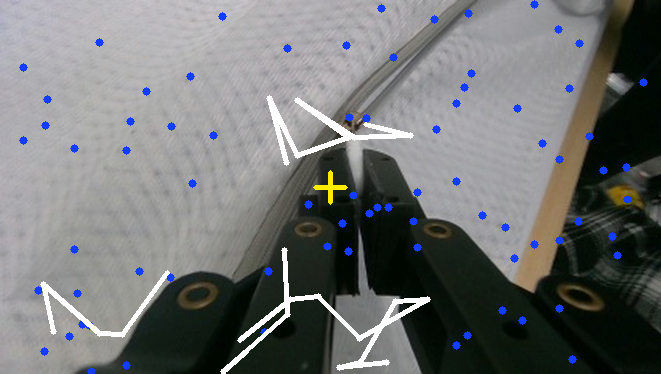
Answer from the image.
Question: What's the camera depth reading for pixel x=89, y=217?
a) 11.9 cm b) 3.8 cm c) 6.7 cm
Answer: a

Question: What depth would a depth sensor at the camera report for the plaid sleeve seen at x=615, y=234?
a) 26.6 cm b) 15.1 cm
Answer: a

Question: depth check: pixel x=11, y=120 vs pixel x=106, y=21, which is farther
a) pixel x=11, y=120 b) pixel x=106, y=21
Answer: b

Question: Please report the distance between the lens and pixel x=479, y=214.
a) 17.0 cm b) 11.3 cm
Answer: a

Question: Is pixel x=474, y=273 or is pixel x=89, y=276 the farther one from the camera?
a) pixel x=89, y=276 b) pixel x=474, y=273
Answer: a

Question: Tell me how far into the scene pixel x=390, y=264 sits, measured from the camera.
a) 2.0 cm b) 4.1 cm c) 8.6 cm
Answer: c

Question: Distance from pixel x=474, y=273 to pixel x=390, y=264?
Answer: 2.6 cm

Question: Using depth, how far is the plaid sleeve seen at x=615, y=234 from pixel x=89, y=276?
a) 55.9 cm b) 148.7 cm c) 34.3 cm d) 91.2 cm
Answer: c

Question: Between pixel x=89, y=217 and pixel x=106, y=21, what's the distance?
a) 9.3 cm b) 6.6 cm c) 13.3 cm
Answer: a

